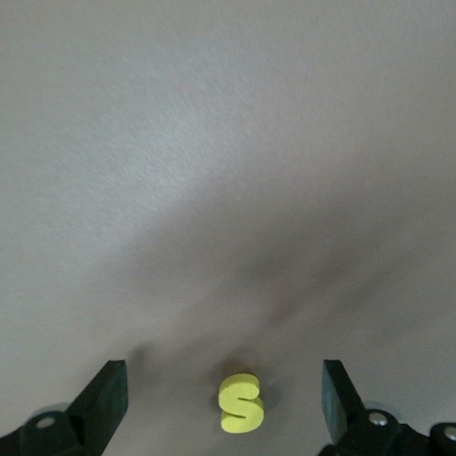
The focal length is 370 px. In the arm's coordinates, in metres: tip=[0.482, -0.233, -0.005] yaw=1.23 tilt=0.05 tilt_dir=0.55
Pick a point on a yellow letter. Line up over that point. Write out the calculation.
Yellow letter: pixel (241, 406)
Where the gripper would land: (225, 365)
Offset right in the image ≈ 0.006 m
Offset up in the image ≈ -0.015 m
Image right, in the arm's axes = (cos(yaw), sin(yaw)) = (cos(1.23), sin(1.23)) = (0.334, 0.942)
Image up, in the arm's axes = (-sin(yaw), cos(yaw)) = (-0.942, 0.334)
Move = offset right · image right + offset up · image up = 0.006 · (0.334, 0.942) + (-0.015) · (-0.942, 0.334) = (0.016, 0.001) m
Goal = tip + move = (0.482, -0.233) + (0.016, 0.001) = (0.498, -0.232) m
Distance to move = √(0.016² + 0.001²) = 0.016 m
Already lined up (within 0.02 m)? 0.016 < 0.02, so yes
